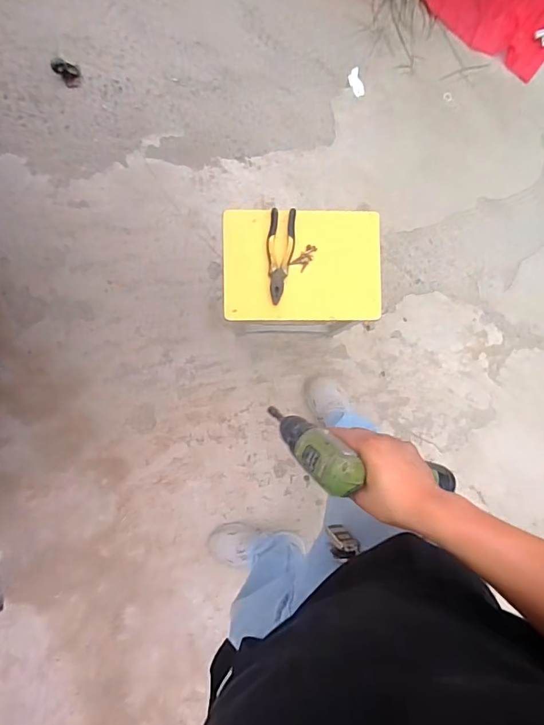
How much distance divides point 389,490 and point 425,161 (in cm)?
120.6

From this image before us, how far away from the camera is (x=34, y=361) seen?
124.7cm

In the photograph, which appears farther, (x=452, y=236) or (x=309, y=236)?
(x=452, y=236)

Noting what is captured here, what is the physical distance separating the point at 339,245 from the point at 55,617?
4.170ft

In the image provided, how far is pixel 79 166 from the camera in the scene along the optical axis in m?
1.286

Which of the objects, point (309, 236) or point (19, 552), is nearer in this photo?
point (309, 236)

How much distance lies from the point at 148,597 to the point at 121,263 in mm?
953

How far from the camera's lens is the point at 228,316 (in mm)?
889

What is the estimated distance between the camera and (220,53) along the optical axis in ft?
4.305

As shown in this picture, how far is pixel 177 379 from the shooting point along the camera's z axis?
126.5cm

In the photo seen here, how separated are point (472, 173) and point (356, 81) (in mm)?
449

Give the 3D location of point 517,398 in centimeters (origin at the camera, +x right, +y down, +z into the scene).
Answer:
(73.5, 10.7, 131.1)

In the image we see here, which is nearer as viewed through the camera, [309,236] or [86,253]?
[309,236]

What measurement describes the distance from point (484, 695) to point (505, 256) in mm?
1266

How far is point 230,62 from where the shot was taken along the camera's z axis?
131.3cm

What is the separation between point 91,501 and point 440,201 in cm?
134.0

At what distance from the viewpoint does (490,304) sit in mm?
1329

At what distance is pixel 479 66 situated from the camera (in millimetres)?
1311

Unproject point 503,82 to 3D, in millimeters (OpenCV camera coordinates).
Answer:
(696, -841, 1319)

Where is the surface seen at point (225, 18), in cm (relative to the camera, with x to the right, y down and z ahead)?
(-13.9, -102.5, 130.9)

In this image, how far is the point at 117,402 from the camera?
126.3cm
